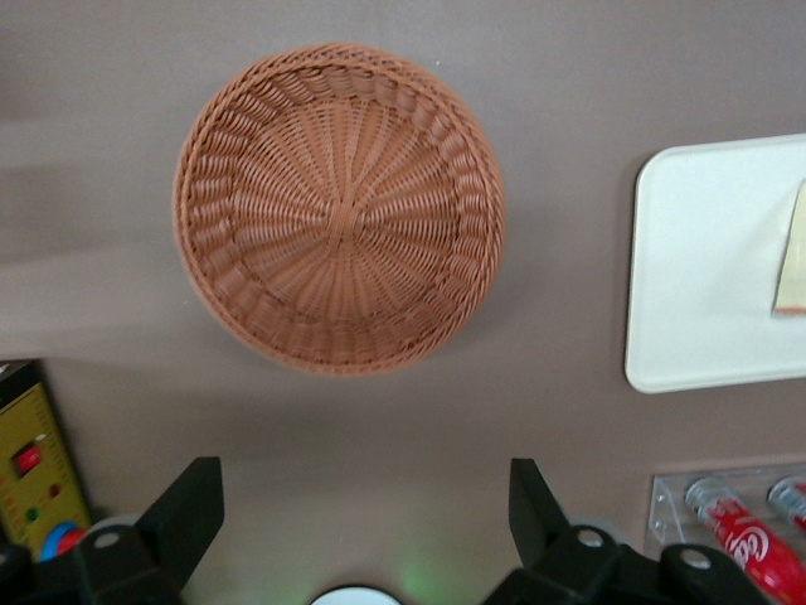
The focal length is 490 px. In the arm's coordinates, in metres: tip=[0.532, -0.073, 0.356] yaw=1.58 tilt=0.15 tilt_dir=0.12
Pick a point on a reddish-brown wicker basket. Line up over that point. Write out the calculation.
Reddish-brown wicker basket: pixel (341, 208)
Going straight down, the gripper lands at: (386, 255)
Offset right in the picture: about -0.042 m
Offset up in the picture: about 0.046 m
Picture right, in the arm's axes = (cos(yaw), sin(yaw)) = (cos(1.58), sin(1.58)) = (-0.009, 1.000)
Picture up, in the arm's axes = (-sin(yaw), cos(yaw)) = (-1.000, -0.009)
Move = offset right * picture right + offset up * picture up = -0.042 * (-0.009, 1.000) + 0.046 * (-1.000, -0.009) = (-0.046, -0.042) m
Target = tip + move = (0.532, -0.073) + (-0.046, -0.042) = (0.486, -0.115) m
Length of the move = sqrt((-0.046)^2 + (-0.042)^2) = 0.062 m
Lined up already (within 0.02 m)? 0.062 >= 0.02, so no
